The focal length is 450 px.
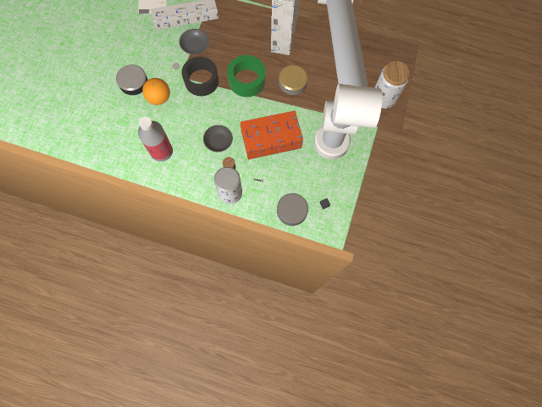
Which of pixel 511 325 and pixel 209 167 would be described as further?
pixel 511 325

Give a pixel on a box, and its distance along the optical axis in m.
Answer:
[184,13], 1.356 m

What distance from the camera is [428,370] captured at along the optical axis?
1.823 meters

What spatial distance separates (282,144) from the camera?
4.017ft

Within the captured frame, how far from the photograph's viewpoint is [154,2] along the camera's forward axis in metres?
1.413

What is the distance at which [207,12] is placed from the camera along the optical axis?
136.3cm

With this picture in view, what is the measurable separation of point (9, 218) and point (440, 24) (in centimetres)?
226.8

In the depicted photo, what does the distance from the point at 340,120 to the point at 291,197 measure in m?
0.377

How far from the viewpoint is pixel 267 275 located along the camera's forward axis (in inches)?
70.77

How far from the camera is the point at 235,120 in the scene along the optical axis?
130.6cm

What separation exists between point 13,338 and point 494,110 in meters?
2.384

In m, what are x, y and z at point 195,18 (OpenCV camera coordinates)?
(-0.231, -0.566, 1.375)

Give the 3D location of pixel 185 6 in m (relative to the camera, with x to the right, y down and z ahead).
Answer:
(-0.260, -0.597, 1.363)

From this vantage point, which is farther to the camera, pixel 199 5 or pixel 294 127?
pixel 199 5

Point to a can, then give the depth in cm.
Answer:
[228, 185], 112.3 cm

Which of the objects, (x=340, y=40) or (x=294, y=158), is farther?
(x=294, y=158)

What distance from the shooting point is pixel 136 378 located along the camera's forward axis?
180.4 centimetres

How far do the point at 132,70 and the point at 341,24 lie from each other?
2.121ft

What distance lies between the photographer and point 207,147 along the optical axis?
125.8 centimetres
